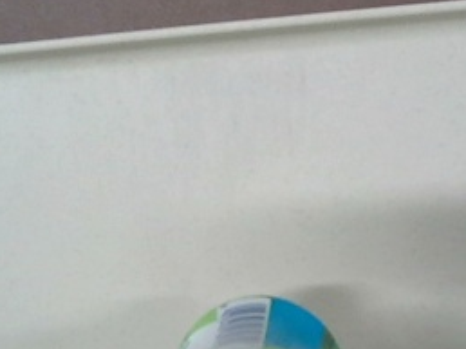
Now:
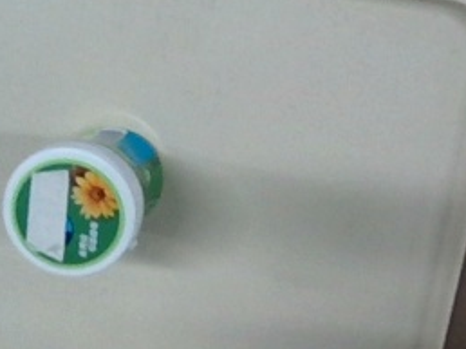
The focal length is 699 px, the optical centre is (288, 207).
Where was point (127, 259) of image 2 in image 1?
out of view
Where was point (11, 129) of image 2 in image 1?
[75, 312]
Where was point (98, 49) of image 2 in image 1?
[164, 182]
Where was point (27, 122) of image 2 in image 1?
[94, 298]
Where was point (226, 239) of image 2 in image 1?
out of view
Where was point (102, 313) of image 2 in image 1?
out of view
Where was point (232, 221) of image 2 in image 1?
out of view
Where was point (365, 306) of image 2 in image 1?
out of view
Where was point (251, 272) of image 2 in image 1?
out of view
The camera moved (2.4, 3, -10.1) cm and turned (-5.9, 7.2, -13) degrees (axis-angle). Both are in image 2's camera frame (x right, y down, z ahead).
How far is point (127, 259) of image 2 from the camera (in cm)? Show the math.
Same point in image 1: out of view, so can't triangulate
Depth ≈ 37.2 cm
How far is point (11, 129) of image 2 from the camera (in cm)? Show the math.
Same point in image 1: (75, 312)
Lens distortion: small
Corrected for the turn = (75, 312) rotated by (5.9, -7.2, 13) degrees = (-34, 180)
Parallax in y = 180 - 129 = 51 px
Pixels from centre = 180 - 207 = -27 px
Depth = (focal length * move down - pixels from centre * move ahead) / parallax = (699 * 3 - (-27) * (-10.1)) / 51 = (2097 - 272.7) / 51 = 1824.3 / 51 = 35.8 cm
